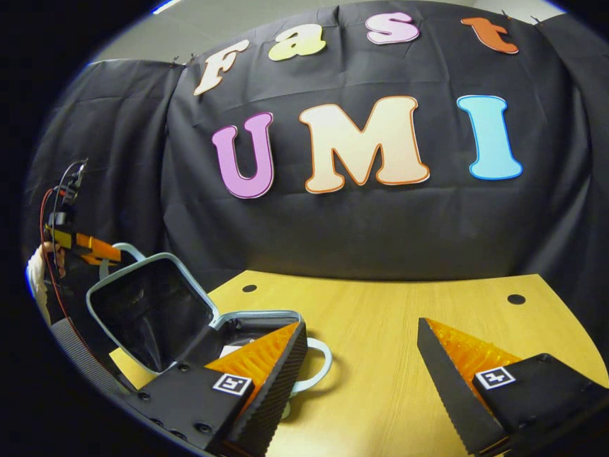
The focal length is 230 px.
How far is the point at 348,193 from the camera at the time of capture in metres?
0.653

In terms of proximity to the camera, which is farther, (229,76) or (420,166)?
(229,76)

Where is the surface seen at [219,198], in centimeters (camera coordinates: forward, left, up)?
(86.3, 34.8, 13.4)

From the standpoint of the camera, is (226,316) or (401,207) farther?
(401,207)

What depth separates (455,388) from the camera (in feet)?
0.189

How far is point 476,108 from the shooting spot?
43.6 cm

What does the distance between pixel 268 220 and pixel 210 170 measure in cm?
36.9

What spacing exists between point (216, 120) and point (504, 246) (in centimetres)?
121.0

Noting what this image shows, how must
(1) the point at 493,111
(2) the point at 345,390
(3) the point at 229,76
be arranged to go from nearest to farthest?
1. (2) the point at 345,390
2. (1) the point at 493,111
3. (3) the point at 229,76

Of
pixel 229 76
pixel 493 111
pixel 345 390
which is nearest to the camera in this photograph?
pixel 345 390

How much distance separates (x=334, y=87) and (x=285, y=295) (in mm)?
813

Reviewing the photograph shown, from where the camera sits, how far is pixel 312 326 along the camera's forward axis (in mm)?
536

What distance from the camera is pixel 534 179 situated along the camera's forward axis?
38.0 centimetres

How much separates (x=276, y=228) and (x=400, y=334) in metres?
0.546

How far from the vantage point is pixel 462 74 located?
0.432 m

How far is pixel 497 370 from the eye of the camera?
0.049 metres

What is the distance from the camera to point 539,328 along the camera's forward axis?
0.244m

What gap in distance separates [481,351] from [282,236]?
2.402 ft

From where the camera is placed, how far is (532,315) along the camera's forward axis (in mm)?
292

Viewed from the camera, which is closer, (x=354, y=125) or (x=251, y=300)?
(x=354, y=125)

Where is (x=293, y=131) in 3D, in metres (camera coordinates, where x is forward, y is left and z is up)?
(0.695, 0.053, 0.364)

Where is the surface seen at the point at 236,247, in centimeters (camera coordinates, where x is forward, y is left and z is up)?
(90.1, 28.2, -8.7)

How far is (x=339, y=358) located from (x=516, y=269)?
2.059 feet
